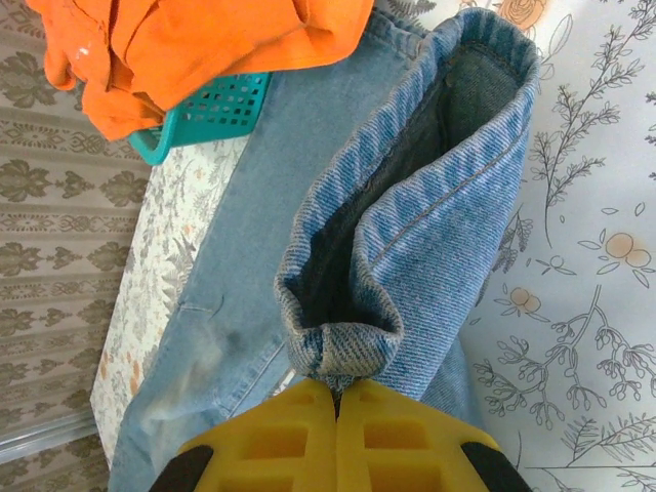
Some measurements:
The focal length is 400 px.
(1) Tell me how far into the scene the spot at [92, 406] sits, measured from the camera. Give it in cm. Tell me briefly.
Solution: About 90.5 cm from the camera.
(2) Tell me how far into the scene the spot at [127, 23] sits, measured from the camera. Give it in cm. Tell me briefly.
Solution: About 27.3 cm from the camera.
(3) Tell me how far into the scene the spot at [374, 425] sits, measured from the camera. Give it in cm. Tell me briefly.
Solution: About 7.0 cm from the camera.
